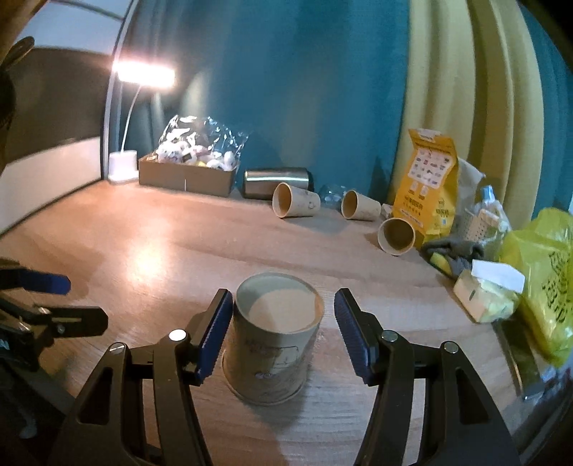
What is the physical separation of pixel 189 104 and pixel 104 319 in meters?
0.579

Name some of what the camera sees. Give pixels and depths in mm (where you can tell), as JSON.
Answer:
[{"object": "wooden table", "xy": [150, 251], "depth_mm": 263}, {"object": "yellow bag", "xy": [430, 194], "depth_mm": 390}, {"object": "cardboard box", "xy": [186, 177], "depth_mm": 474}, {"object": "steel tumbler", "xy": [276, 181]}, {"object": "lit desk lamp", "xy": [143, 77], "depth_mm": 357}, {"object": "cup", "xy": [274, 344], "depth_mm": 106}]

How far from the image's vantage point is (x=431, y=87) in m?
0.419

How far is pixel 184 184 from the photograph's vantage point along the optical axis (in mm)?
481

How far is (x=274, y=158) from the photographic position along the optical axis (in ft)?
1.883

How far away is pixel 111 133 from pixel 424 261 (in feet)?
2.851

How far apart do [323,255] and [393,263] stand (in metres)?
0.135

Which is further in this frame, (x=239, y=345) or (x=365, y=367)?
(x=239, y=345)

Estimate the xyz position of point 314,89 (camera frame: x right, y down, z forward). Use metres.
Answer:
(0.082, -0.374, 0.476)

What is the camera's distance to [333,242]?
15.39 inches

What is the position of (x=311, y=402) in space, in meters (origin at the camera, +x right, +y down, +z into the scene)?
(0.022, 0.131, 0.135)

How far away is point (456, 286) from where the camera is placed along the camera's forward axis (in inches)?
11.09

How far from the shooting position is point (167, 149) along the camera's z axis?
441 millimetres

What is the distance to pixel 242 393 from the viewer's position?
128 mm

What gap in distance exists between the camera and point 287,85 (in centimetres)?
47.3

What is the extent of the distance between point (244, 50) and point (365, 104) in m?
0.355

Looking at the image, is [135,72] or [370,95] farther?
[370,95]

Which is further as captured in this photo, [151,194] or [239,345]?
[151,194]
